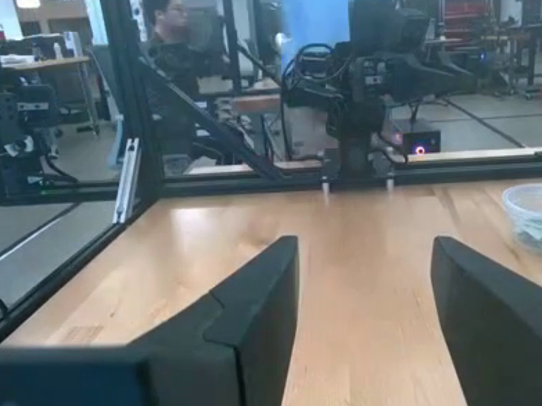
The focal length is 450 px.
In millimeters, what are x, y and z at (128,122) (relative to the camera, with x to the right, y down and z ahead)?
(-239, -137, 793)

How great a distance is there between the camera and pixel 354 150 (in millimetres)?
743

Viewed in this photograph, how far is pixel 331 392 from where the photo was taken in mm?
333

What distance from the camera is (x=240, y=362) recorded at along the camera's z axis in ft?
0.198

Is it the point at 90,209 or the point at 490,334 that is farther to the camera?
the point at 90,209

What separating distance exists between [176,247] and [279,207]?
17.9 centimetres

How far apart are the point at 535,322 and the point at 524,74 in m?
4.962

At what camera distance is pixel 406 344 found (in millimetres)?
372

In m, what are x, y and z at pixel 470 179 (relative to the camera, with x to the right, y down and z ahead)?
(0.340, -0.040, 0.730)

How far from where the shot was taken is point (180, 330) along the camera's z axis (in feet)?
0.209

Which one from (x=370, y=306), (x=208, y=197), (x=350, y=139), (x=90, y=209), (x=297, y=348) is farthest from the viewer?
(x=90, y=209)

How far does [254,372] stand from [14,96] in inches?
35.58

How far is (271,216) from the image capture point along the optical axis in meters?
0.683

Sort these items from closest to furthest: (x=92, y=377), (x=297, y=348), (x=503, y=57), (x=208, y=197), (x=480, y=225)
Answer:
(x=92, y=377) < (x=297, y=348) < (x=480, y=225) < (x=208, y=197) < (x=503, y=57)

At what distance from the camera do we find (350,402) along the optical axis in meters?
0.322

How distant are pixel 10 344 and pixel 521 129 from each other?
157.42 inches

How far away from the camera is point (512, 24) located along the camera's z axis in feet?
13.270

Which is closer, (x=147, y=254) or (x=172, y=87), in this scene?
(x=147, y=254)

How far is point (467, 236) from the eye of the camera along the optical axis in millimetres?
544

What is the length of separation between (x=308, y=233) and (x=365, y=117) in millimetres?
219

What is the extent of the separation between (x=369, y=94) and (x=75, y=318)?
1.397 ft

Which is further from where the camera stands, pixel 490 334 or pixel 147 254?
pixel 147 254

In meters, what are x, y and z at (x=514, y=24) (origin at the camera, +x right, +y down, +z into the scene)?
(2.355, -1.731, 4.039)
